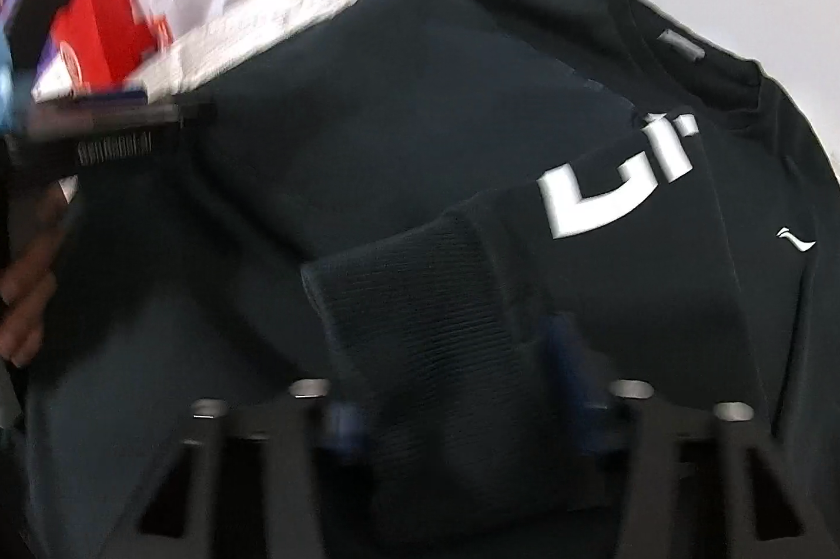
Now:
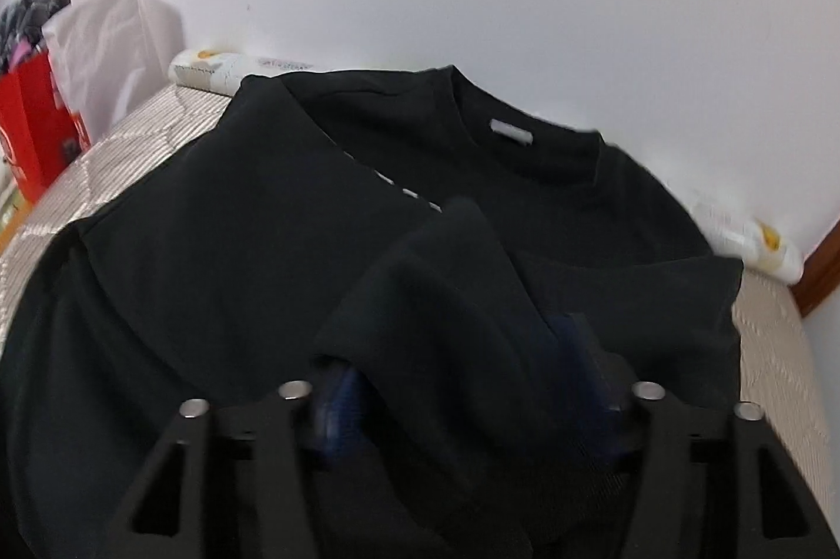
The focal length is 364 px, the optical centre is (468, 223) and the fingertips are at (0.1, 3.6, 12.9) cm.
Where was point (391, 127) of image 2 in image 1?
[563, 21]
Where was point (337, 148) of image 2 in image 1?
[499, 32]
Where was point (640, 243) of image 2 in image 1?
[790, 181]
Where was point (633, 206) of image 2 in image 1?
[784, 144]
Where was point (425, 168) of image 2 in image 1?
[594, 65]
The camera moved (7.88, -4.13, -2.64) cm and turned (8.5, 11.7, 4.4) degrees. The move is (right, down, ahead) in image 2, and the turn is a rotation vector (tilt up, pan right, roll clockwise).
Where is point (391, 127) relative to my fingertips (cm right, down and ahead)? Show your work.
In image 1: (563, 21)
Lens distortion: too large to triangulate
Depth ~ 31.0 cm
Right of the camera ~ -6.9 cm
Down from the camera ~ -8.5 cm
From the fingertips = (right, down, depth) - fingertips = (-6.9, -8.5, 31.0) - (0.1, 3.6, 12.9) = (-7.0, -12.1, 18.1) cm
Between the fingers? no
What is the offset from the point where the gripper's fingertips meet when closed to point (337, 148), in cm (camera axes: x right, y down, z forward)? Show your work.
In image 1: (499, 32)
Lens distortion: too large to triangulate
Depth ~ 27.3 cm
Right of the camera ~ -10.5 cm
Down from the camera ~ -5.9 cm
From the fingertips = (right, down, depth) - fingertips = (-10.5, -5.9, 27.3) - (0.1, 3.6, 12.9) = (-10.6, -9.5, 14.4) cm
Between the fingers? no
